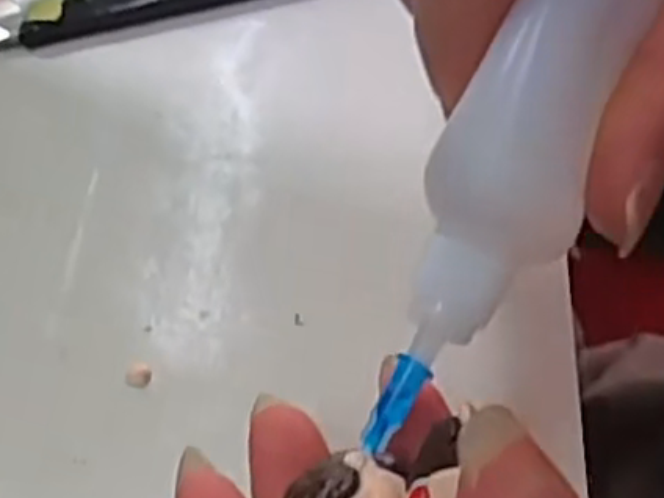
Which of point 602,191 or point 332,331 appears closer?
point 602,191

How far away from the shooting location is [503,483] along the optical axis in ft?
0.495

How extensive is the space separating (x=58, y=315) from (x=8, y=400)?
27 millimetres

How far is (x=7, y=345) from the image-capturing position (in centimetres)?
27.0

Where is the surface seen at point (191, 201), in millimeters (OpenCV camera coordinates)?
(-40, -14, 298)

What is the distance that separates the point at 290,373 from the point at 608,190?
0.111 meters

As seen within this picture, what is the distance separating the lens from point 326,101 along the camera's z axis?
31.9 centimetres

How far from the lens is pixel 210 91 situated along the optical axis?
12.67 inches

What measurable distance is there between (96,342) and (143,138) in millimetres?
71

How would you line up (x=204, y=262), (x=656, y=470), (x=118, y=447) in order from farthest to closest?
(x=656, y=470) > (x=204, y=262) > (x=118, y=447)

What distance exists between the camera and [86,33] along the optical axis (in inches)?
13.10

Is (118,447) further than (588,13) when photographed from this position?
Yes

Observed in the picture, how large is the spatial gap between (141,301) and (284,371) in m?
0.044

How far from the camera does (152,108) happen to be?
0.318 meters

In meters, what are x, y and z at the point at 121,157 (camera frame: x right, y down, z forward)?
(-0.063, -0.027, 0.308)

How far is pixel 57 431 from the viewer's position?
25.5cm

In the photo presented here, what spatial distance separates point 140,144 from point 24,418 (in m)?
0.093

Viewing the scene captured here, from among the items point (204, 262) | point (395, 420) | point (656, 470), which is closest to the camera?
point (395, 420)

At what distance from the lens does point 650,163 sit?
180 mm

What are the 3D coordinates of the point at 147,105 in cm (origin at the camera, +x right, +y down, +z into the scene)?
(-5.7, -4.4, 31.8)

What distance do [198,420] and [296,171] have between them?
8.4 cm

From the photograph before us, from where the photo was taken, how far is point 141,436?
254 millimetres

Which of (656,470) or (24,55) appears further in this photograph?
(656,470)
